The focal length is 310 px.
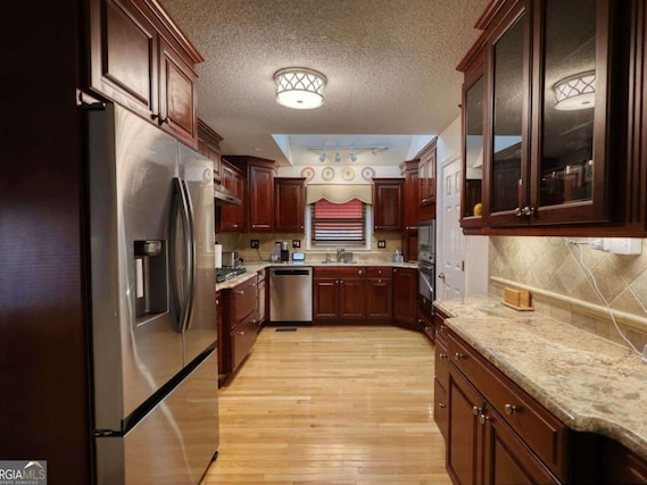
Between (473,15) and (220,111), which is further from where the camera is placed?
(220,111)

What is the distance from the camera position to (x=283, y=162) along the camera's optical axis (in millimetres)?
4835

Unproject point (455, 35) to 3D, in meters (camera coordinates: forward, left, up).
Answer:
(1.68, -0.73, 1.14)

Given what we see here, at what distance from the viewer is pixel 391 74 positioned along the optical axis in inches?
82.2

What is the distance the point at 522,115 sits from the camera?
124 cm

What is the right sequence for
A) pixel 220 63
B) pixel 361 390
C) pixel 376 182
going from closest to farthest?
1. pixel 220 63
2. pixel 361 390
3. pixel 376 182

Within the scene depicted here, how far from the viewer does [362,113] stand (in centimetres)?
275

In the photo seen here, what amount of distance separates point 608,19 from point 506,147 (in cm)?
59

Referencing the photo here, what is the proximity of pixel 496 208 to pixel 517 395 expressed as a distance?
2.86 ft

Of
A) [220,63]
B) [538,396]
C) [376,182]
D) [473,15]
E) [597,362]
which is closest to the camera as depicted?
[538,396]

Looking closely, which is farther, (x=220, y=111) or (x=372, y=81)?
(x=220, y=111)

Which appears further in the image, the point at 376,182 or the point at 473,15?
the point at 376,182

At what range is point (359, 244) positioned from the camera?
5144 mm

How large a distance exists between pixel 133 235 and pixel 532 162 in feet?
5.01

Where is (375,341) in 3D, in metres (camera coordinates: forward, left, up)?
(3.83, -0.66, -1.23)

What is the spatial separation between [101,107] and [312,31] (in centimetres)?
115

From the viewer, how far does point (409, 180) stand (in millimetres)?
4440

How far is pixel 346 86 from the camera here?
228 cm

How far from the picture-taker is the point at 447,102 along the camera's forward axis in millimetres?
2531

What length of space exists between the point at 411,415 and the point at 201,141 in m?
3.08

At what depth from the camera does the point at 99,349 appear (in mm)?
1113

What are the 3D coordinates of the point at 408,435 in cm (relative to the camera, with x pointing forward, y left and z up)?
(204, -57, -128)

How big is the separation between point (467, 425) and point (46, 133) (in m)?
1.96
